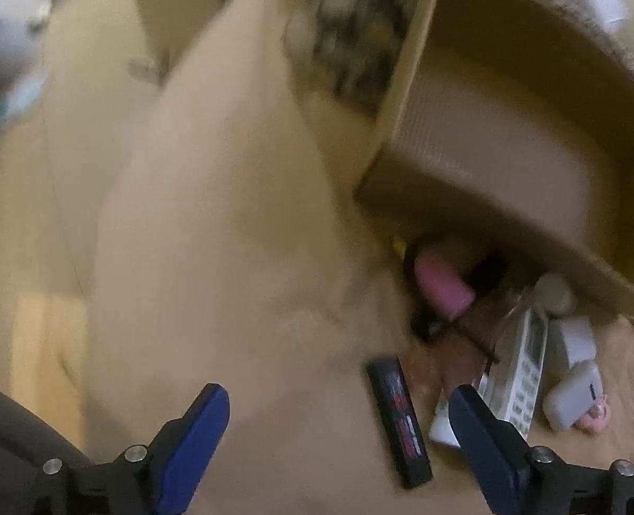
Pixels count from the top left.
(1) Given pixel (357, 213) and pixel (263, 483), return the one farther from the camera.
Solution: I think pixel (357, 213).
(2) is pixel (225, 116) more distant from the lens than pixel (164, 342)
Solution: Yes
(3) the depth at the black flat bar at pixel (398, 419), in centimetres?
Solution: The black flat bar at pixel (398, 419) sits about 15.5 cm away.
(4) From this vantage point, how far off is pixel (290, 416), in centimetres?
Solution: 15.4 cm.
(5) distance camera pixel (306, 327)
(in centimetres)
Solution: Maybe 17.0 cm.
(6) camera to pixel (152, 339) distance pls
(in centimetres)
Solution: Maybe 15.9 cm.
